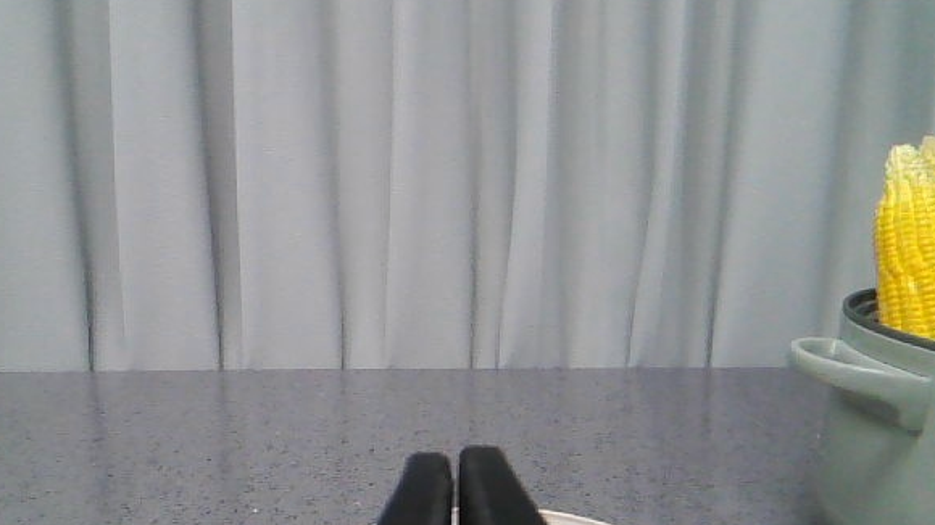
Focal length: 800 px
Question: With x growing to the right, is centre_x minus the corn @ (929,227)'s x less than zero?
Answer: yes

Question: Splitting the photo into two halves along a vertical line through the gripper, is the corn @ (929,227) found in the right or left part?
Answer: right

